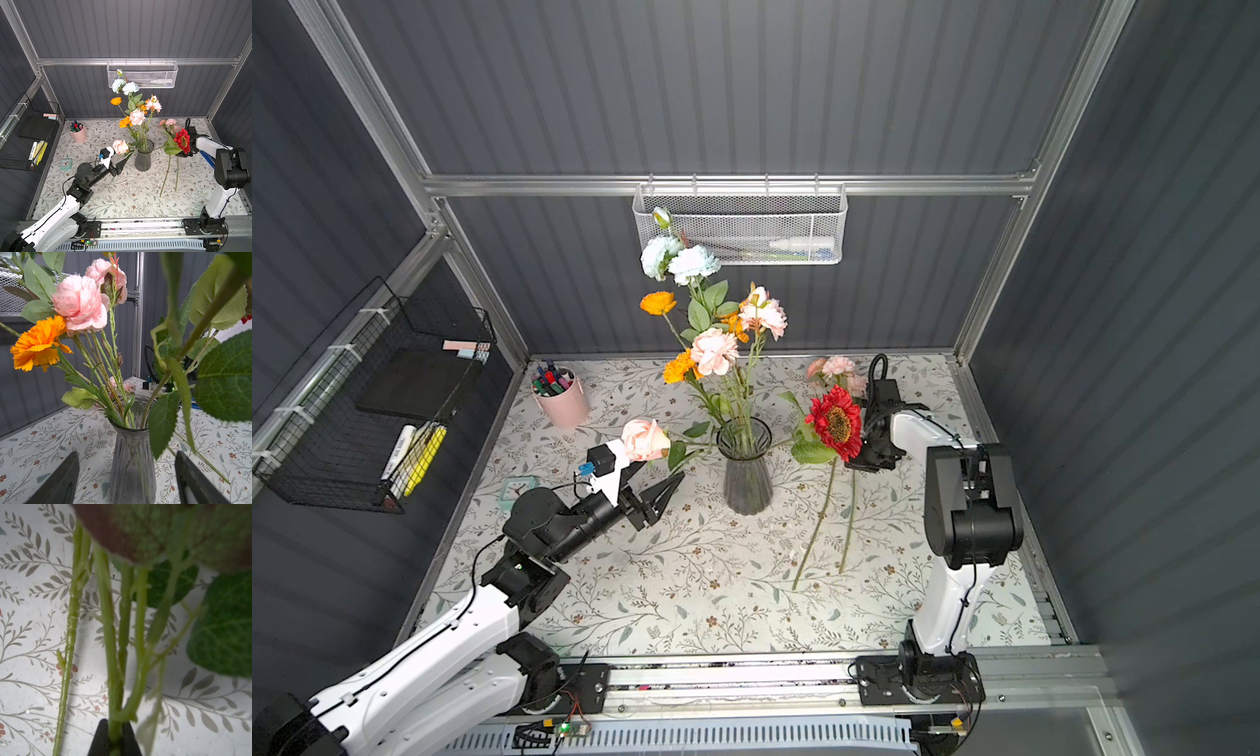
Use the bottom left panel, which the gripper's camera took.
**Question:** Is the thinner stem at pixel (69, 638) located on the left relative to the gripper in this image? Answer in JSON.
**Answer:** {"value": true}

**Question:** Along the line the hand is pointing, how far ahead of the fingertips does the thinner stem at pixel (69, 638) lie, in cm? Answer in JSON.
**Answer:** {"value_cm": 4}

